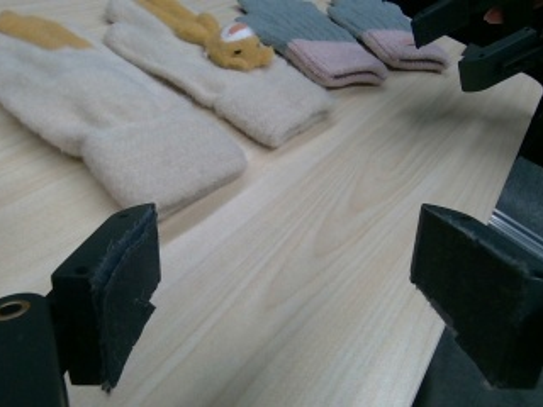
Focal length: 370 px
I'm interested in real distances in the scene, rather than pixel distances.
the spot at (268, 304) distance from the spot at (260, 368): 28 millimetres
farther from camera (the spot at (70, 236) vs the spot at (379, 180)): the spot at (379, 180)
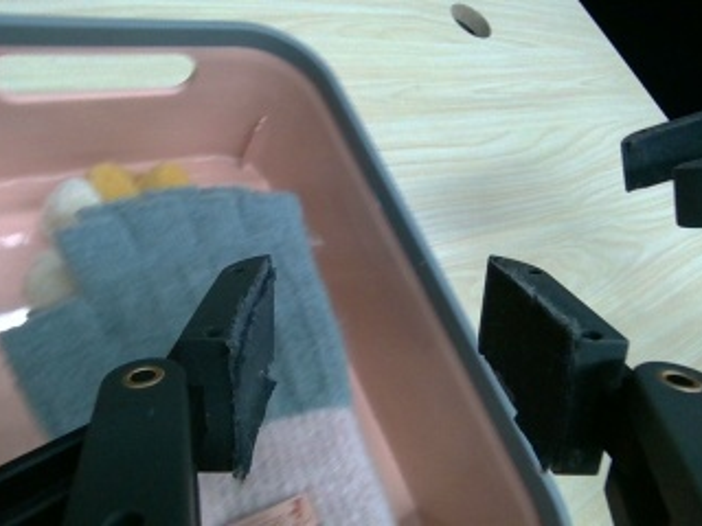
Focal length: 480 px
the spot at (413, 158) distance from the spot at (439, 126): 53 millimetres
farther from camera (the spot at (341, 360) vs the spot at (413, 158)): the spot at (413, 158)
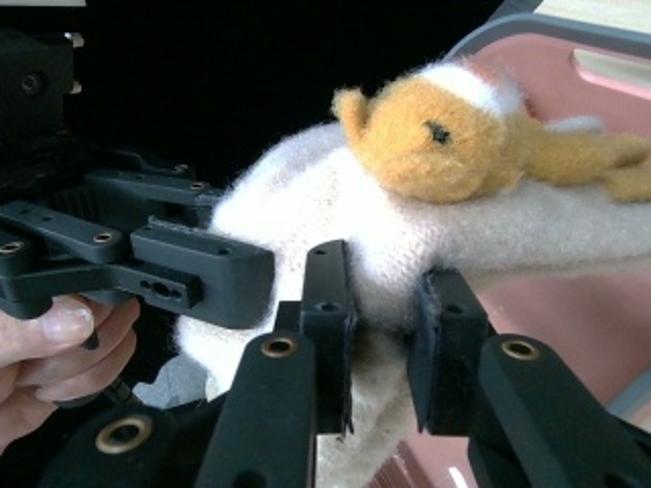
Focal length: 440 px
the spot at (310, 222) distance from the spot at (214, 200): 57 millimetres
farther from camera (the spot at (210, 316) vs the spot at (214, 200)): the spot at (214, 200)
